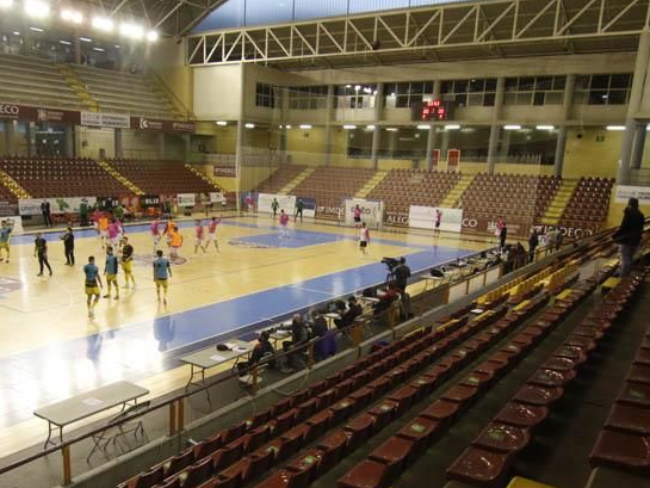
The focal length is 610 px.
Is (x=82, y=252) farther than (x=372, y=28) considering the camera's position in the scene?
No

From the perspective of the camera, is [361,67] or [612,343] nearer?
[612,343]

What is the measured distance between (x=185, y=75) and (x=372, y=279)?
31912 millimetres

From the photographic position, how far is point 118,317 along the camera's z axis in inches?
588

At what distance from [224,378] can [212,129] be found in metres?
42.7

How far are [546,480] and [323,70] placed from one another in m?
45.7

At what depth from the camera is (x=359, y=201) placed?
129 ft

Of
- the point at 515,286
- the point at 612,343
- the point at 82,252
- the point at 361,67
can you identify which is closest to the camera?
the point at 612,343

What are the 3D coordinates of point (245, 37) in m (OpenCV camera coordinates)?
(-5.71, -14.22, 43.41)

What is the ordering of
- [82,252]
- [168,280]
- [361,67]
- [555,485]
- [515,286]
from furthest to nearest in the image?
[361,67]
[82,252]
[168,280]
[515,286]
[555,485]

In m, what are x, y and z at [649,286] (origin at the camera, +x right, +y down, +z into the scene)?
(6.42, 0.91, 12.86)

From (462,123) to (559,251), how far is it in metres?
25.3

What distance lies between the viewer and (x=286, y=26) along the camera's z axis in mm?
41026

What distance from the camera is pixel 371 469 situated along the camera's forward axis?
16.6 ft

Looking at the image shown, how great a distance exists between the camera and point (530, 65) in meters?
40.3

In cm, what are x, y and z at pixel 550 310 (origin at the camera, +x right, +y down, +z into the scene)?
(413, 128, 1170)

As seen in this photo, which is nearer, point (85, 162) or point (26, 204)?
point (26, 204)

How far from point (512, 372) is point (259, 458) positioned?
12.0 feet

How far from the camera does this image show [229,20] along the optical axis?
146 ft

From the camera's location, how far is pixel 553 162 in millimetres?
42487

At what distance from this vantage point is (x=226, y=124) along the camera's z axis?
4821 cm

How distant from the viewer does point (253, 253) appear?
1029 inches

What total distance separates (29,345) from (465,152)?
39455 mm
